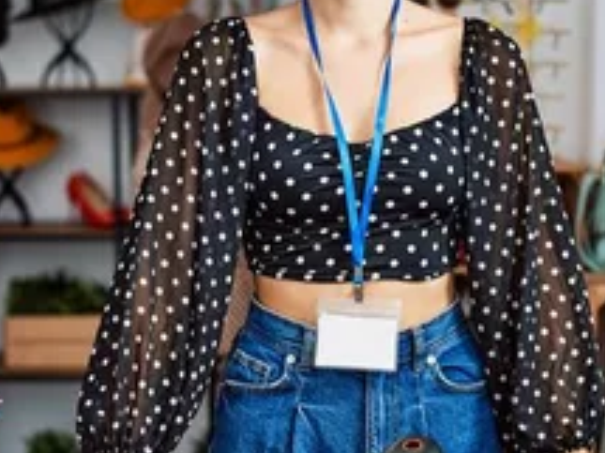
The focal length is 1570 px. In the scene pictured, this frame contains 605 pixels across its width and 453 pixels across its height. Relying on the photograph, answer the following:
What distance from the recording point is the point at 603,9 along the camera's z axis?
3.91 meters

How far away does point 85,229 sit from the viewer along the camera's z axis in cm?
547

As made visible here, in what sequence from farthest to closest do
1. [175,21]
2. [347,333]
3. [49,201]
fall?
[49,201], [175,21], [347,333]

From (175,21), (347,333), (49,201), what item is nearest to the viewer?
(347,333)

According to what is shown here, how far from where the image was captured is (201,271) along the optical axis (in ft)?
6.38

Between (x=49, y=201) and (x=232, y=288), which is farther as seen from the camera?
(x=49, y=201)

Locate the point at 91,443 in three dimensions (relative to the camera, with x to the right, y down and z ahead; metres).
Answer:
(-0.26, 0.26, 1.91)

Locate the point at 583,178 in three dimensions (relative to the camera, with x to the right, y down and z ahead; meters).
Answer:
(0.69, -0.12, 3.85)

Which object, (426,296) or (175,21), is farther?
(175,21)

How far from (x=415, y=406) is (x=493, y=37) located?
19.2 inches

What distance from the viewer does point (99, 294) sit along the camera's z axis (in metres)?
5.47

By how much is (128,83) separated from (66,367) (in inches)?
39.4

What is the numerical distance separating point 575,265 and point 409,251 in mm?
228

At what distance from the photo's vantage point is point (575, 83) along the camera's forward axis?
4116mm

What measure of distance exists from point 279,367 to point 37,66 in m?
3.94

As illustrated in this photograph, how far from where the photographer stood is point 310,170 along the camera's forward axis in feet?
6.32

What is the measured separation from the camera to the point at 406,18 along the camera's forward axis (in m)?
2.03

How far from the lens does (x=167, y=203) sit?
1.93 meters

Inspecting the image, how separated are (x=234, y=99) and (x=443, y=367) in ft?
1.38

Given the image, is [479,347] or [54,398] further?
[54,398]

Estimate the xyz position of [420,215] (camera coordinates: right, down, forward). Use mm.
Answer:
(148, -14, 1963)

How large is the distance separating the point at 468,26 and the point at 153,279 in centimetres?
53

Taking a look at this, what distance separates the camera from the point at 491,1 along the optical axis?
3996 mm
